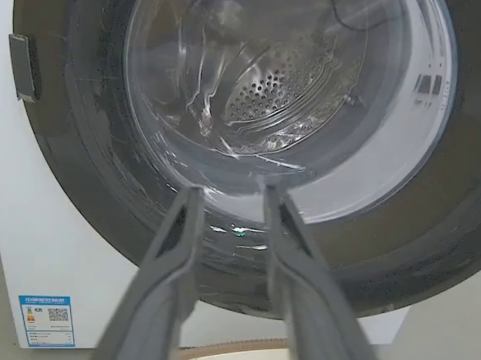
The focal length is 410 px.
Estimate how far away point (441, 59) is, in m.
0.44
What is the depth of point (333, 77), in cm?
49.4
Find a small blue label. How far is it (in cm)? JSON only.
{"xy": [45, 309], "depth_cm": 57.6}
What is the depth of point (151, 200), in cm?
47.5
